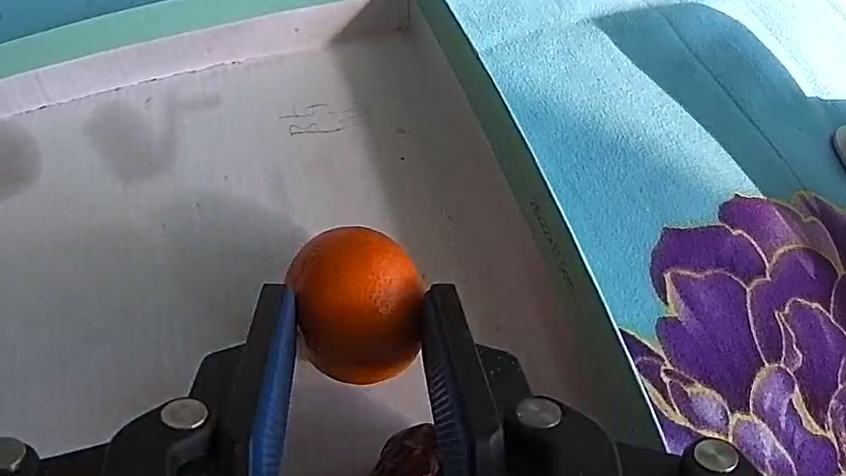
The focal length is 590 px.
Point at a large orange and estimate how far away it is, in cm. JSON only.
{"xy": [357, 286], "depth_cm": 11.8}
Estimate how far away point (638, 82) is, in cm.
19.3
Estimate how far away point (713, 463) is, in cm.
6.1
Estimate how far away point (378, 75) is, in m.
0.204
